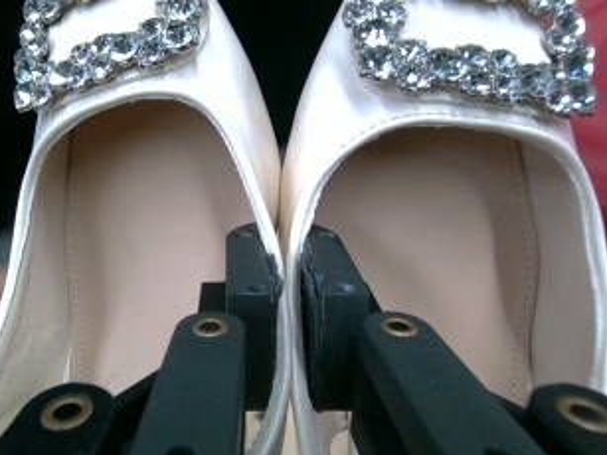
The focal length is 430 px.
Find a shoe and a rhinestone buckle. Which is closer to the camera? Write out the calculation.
Shoe: at (432, 167), depth ≈ 16.7 cm
Rhinestone buckle: at (485, 74), depth ≈ 10.4 cm
Depths: 10.4 < 16.7
Closer to the camera: rhinestone buckle
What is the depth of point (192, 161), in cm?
17.2
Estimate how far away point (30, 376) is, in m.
0.14
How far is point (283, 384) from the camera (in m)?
0.08
